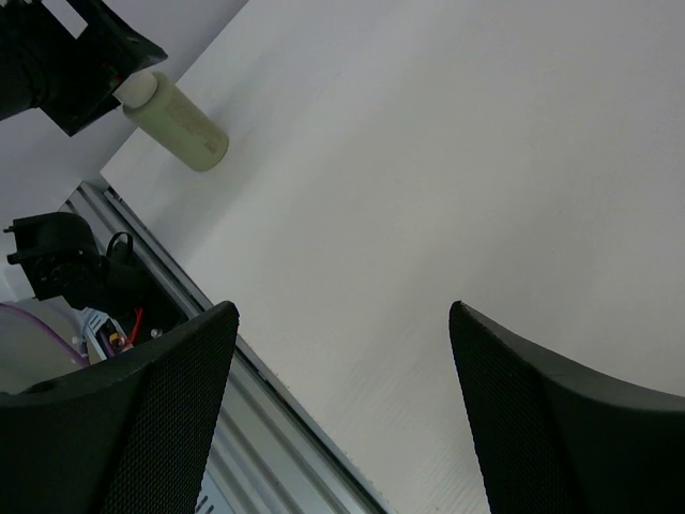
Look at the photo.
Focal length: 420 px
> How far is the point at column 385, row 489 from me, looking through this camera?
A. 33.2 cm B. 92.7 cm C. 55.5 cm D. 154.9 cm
A. 33.2 cm
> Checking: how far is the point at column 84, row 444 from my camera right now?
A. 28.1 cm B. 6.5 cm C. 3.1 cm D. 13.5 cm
B. 6.5 cm
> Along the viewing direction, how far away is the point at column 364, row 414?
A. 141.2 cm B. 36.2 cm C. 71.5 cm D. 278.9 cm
B. 36.2 cm
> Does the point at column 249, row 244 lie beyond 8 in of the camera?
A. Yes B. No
A. Yes
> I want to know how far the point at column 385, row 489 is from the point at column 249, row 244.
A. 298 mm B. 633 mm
A. 298 mm
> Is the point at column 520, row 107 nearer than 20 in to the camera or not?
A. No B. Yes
B. Yes
